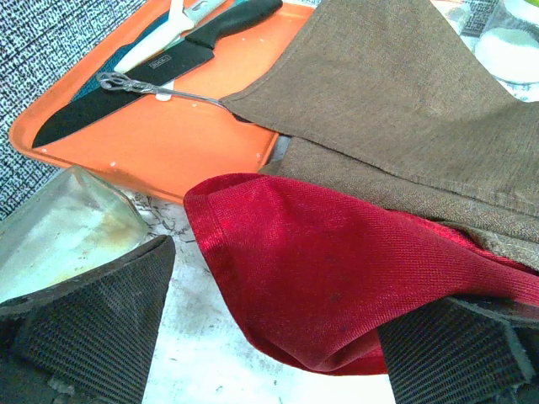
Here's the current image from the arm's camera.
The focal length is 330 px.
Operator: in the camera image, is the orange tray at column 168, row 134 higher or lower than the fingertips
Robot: In the camera image, the orange tray at column 168, row 134 appears higher than the fingertips.
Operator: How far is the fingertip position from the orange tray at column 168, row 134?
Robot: The orange tray at column 168, row 134 is located 179 mm from the end effector's fingertips.
